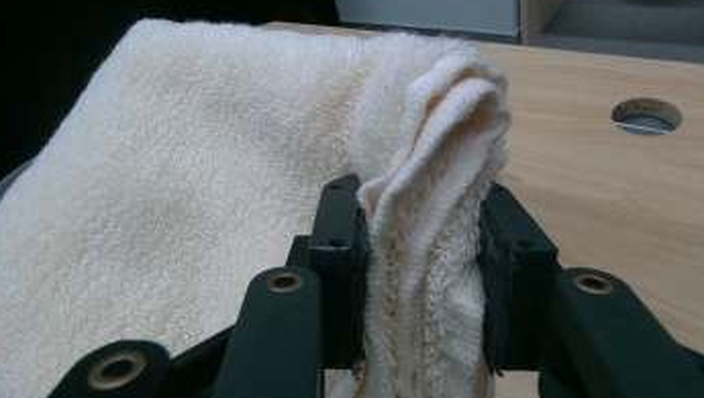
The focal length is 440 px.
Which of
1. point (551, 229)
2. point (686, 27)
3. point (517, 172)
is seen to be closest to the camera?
point (551, 229)

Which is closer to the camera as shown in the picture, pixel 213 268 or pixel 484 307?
pixel 484 307

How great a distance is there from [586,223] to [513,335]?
24.8 cm

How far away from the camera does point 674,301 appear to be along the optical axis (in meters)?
0.238

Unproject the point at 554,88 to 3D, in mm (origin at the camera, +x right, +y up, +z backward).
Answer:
(185, 101, -393)

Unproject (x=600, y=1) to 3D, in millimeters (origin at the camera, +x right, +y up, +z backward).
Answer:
(889, 707, -1511)

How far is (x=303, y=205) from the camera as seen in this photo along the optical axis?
109 millimetres

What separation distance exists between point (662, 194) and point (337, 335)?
0.975 ft

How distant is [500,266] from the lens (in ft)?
0.250

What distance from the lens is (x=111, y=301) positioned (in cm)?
11.2

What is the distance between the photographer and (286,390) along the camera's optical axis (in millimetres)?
50

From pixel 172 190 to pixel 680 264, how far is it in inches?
10.91

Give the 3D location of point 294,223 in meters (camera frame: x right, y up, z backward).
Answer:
(-0.014, -0.006, -0.110)

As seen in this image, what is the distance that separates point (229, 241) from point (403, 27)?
5.405 feet

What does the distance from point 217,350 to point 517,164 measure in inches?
12.43

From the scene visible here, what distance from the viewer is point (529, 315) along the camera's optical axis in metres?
0.075

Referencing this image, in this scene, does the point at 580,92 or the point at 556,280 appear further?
the point at 580,92

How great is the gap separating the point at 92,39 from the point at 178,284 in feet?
3.639

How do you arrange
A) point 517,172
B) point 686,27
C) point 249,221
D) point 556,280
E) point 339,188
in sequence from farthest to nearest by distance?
point 686,27 > point 517,172 > point 249,221 > point 339,188 > point 556,280

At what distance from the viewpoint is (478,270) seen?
8.5 centimetres

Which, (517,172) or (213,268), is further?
(517,172)

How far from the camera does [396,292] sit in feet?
0.271

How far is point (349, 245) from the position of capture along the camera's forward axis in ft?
0.244
